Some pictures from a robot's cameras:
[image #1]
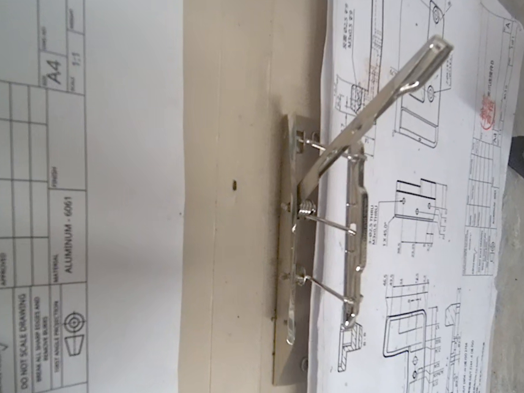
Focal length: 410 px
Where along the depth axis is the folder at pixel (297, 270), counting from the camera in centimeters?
16.4
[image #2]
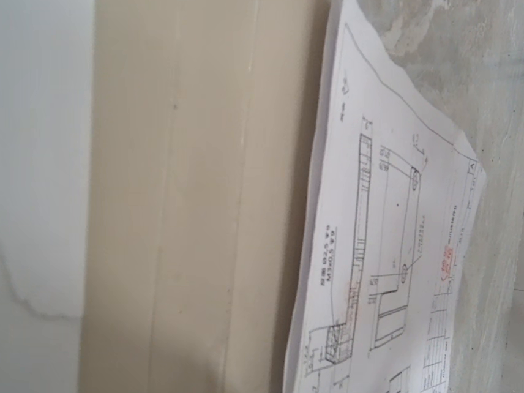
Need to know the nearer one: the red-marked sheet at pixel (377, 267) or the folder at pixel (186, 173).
folder
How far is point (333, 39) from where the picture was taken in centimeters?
11.8
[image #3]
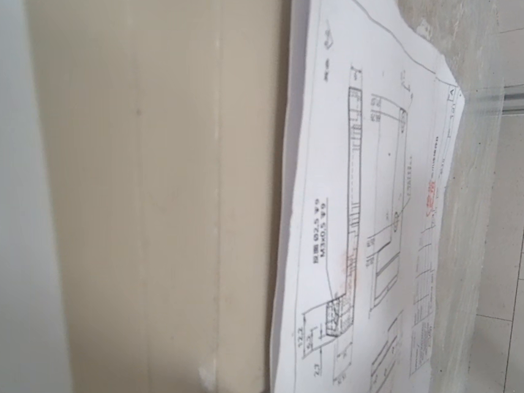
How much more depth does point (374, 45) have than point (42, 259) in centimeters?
9.2
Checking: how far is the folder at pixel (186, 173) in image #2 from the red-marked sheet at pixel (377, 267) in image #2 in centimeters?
9.3
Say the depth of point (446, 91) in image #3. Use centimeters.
27.1
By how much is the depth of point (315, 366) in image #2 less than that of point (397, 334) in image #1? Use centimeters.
9.8
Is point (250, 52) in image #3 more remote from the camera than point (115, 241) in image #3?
yes
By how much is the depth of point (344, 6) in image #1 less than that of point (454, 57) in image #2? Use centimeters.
4.6
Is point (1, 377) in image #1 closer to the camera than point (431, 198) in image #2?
yes
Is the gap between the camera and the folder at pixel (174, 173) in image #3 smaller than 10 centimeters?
yes
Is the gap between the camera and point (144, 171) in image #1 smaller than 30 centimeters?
yes
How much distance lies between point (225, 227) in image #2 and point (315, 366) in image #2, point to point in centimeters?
5.6
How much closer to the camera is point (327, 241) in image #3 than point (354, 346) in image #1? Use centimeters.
6.6
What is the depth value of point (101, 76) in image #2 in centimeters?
6.8
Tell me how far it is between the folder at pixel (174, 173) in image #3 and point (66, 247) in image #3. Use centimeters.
2.4
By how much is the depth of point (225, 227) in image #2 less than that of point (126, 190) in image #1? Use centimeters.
2.9
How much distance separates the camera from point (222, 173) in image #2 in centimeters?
9.0
